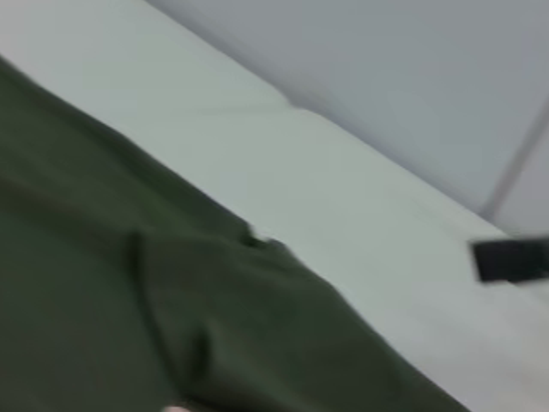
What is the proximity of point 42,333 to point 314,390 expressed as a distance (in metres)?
0.12

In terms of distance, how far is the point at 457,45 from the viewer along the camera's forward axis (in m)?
0.87

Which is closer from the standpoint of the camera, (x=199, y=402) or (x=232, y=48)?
(x=199, y=402)

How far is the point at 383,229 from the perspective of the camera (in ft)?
2.40

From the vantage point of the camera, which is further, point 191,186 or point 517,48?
point 517,48

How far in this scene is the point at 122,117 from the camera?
678mm

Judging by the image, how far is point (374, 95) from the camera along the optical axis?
905 millimetres

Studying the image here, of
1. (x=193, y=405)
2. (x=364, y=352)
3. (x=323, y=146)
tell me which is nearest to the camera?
(x=193, y=405)

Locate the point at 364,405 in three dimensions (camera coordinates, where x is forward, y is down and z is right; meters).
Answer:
(0.476, 0.088, 0.039)

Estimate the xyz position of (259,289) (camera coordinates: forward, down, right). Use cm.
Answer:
(51.1, 4.0, -0.7)

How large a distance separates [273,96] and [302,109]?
0.138ft

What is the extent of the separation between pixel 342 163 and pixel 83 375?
1.475 feet

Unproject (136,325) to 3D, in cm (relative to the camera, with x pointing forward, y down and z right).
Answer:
(45.1, 5.2, -6.0)

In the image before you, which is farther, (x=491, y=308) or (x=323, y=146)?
(x=323, y=146)

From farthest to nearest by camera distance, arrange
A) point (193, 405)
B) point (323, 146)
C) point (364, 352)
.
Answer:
point (323, 146), point (364, 352), point (193, 405)

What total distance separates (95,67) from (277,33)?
0.24 metres

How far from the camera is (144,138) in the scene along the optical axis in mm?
665

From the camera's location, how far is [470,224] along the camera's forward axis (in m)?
0.84

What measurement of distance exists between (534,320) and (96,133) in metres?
0.31

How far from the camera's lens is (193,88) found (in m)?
0.81

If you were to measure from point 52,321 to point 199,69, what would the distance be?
47.7cm

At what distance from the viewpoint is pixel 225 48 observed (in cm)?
96.2

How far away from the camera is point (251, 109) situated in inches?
33.05
